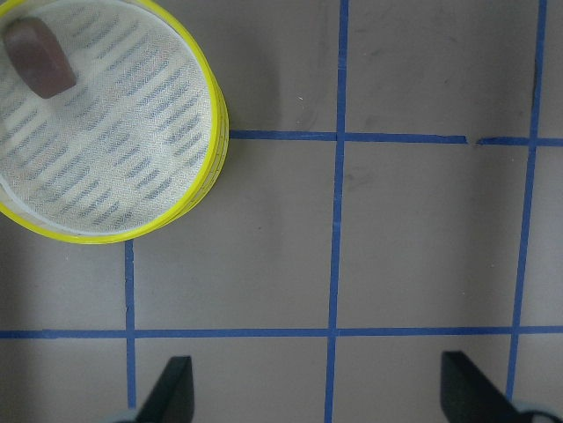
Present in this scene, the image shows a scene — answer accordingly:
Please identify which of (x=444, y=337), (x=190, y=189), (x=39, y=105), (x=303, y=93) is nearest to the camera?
(x=190, y=189)

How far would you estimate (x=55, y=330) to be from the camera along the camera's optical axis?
0.479 metres

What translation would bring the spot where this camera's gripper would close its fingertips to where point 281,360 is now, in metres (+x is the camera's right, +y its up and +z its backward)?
(-0.017, -0.127, -0.342)

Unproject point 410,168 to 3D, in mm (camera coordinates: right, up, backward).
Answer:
(147, 48, -484)

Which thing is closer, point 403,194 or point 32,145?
point 32,145

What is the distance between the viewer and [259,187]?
0.474m

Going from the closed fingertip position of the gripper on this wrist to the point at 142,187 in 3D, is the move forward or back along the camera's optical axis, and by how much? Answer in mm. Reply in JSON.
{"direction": "forward", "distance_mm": 220}

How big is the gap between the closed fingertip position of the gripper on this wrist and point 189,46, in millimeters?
282

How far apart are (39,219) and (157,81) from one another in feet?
0.540

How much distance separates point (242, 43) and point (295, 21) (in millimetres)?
64

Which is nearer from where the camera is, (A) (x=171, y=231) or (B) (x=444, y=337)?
(A) (x=171, y=231)

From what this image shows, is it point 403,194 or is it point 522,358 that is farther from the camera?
point 522,358

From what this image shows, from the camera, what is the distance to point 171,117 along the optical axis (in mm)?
374

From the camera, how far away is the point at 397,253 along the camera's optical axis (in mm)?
495

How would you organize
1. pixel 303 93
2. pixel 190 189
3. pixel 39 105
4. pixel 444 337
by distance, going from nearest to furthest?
pixel 190 189 < pixel 39 105 < pixel 303 93 < pixel 444 337

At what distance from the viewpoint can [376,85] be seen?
46.9 centimetres

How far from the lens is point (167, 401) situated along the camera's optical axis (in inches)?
4.49

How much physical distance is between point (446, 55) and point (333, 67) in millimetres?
133

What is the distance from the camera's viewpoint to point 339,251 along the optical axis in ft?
1.608

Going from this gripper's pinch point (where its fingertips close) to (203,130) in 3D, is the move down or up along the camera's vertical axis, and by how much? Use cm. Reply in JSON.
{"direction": "up", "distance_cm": 13.2}

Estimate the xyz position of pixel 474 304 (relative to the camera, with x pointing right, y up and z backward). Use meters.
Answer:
(0.236, -0.120, -0.510)

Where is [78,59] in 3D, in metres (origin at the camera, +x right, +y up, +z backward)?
(-0.187, 0.134, -0.365)

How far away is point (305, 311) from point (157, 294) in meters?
0.179

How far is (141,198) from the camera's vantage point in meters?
0.381

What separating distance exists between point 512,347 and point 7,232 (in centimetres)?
63.0

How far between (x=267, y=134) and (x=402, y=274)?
0.235 metres

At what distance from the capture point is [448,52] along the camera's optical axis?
1.542 feet
